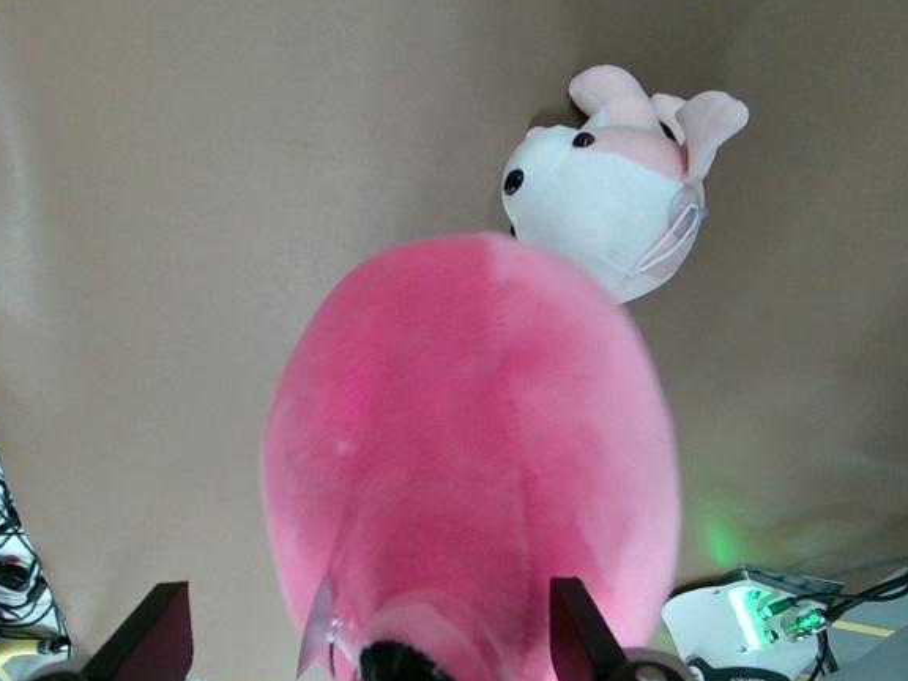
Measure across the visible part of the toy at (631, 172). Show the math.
Physical span ≈ 9.3 cm
Opposite edges: (556, 126), (703, 216)
Span in the image = √((703 - 556)² + (216 - 126)²) = 172 px
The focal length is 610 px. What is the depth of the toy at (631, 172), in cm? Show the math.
Distance from the camera = focal length × physical span / span in the image = 610 × 9.3 / 172 = 33.0 cm
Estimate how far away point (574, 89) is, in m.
0.407
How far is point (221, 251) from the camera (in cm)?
53.3
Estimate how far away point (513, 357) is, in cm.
18.3
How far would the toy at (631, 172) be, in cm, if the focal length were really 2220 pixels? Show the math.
Distance from the camera = focal length × physical span / span in the image = 2220 × 9.3 / 172 = 120.0 cm
